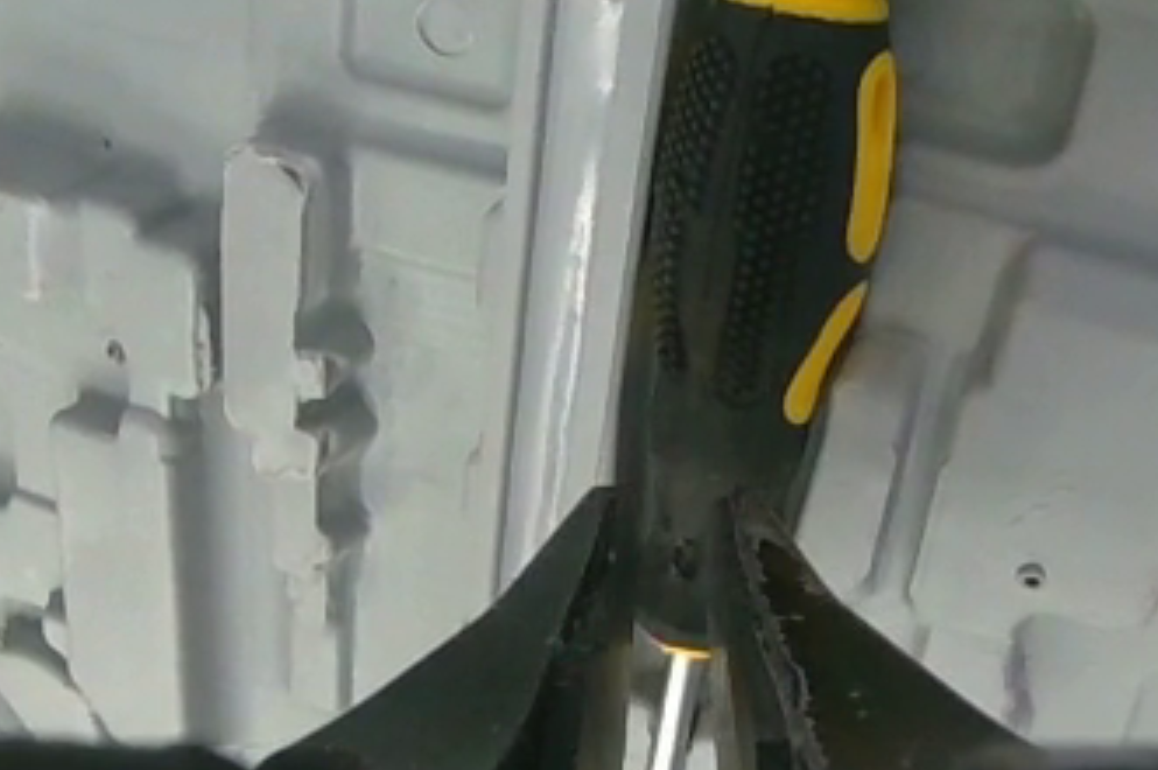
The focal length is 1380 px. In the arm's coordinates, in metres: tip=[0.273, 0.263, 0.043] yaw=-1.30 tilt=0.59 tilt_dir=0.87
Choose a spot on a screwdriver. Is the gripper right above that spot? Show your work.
Screwdriver: at (778, 134)
Going straight down, the gripper lands at: (708, 464)
Offset right in the image ≈ 0.008 m
Offset up in the image ≈ 0.040 m
Image right, in the arm's axes = (cos(yaw), sin(yaw)) = (cos(-1.30), sin(-1.30)) = (0.267, -0.964)
Image up, in the arm's axes = (-sin(yaw), cos(yaw)) = (0.964, 0.267)
Move = offset right * image right + offset up * image up = 0.008 * (0.267, -0.964) + 0.040 * (0.964, 0.267) = (0.041, 0.003) m
Goal = tip + move = (0.273, 0.263) + (0.041, 0.003) = (0.314, 0.266) m
Distance to move = sqrt(0.041^2 + 0.003^2) = 0.041 m
Lined up (within 0.02 m)? 0.041 >= 0.02, so no
